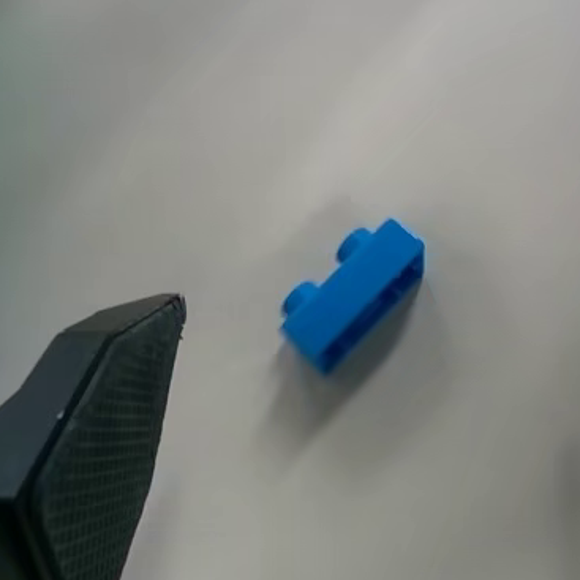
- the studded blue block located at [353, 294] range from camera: 12.8 cm
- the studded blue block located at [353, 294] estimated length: 3.4 cm
